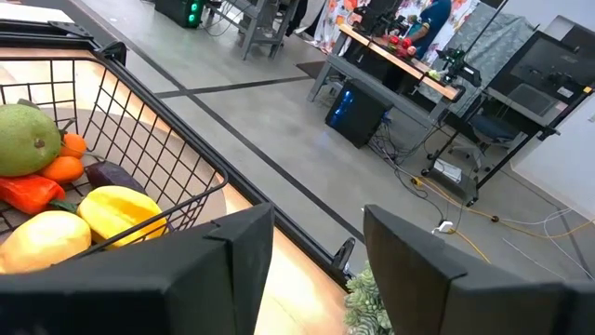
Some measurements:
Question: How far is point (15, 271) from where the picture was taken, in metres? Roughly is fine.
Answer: 0.25 m

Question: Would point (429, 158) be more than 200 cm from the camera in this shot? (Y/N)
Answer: Y

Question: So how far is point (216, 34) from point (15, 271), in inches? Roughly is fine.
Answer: 138 in

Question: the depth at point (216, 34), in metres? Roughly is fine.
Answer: 3.32 m

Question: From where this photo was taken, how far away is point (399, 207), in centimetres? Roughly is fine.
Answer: 221 cm

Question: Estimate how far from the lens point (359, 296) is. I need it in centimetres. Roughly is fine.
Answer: 34 cm

